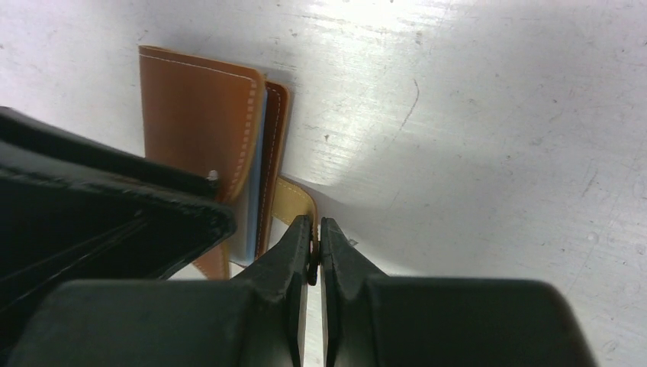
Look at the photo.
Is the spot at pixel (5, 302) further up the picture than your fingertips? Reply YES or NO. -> NO.
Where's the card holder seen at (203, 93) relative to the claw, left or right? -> Left.
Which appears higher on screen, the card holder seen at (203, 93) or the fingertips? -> The card holder seen at (203, 93).
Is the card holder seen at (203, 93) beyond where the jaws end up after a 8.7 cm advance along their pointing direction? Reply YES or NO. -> NO.
